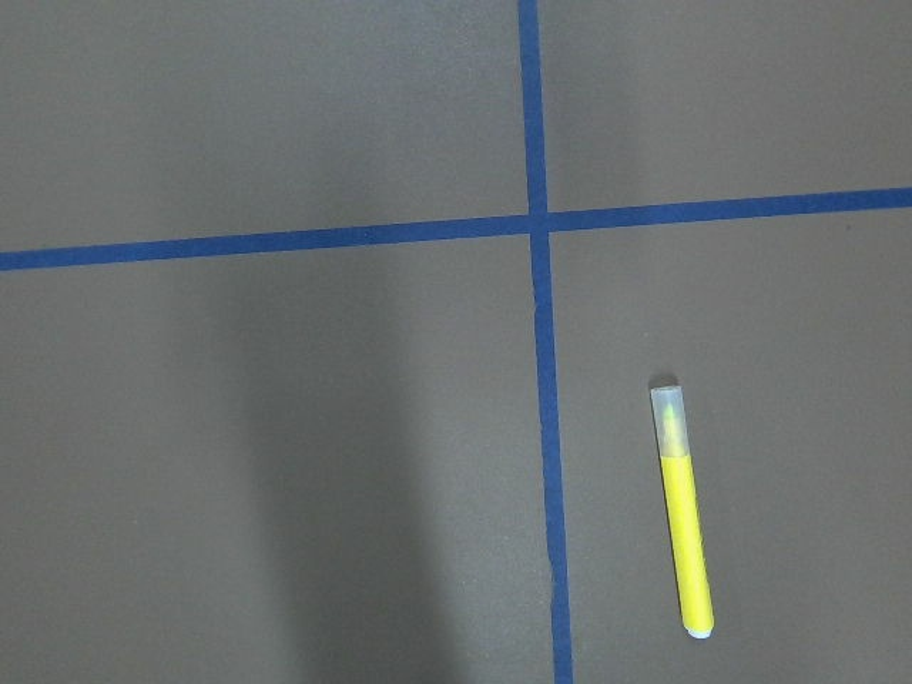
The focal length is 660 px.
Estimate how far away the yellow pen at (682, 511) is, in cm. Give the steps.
Real span ≈ 13.4 cm
Edge pixels: (665, 386), (700, 637)
Span in pixels = √((700 - 665)² + (637 - 386)²) = 253 px
Depth = focal length × real span / span in pixels = 660 × 13.4 / 253 = 35.0 cm
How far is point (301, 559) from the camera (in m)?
0.364
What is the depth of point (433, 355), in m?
0.355
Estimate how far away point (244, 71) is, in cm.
35.0
